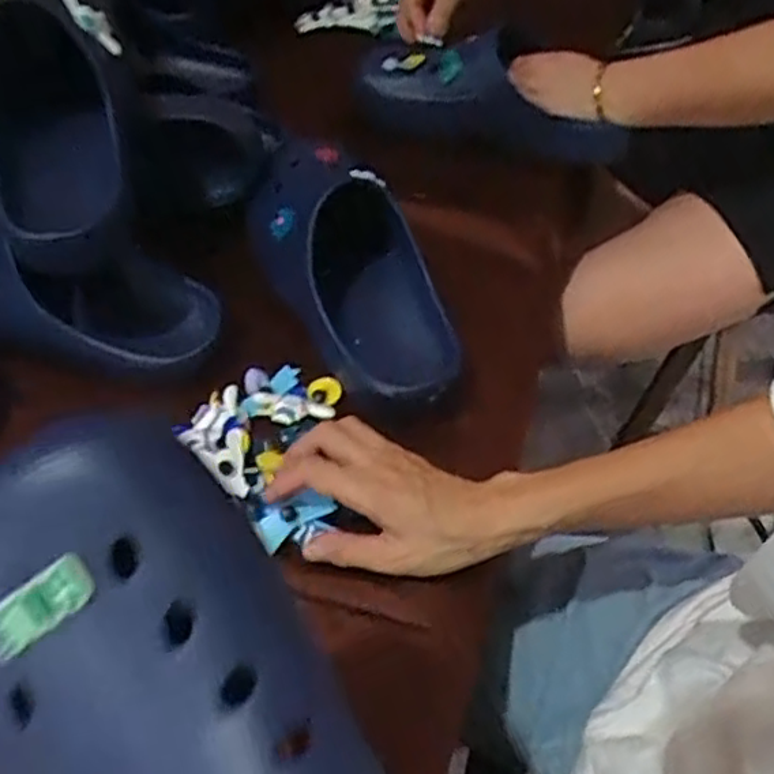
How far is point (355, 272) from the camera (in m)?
0.58
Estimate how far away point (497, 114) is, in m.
0.71
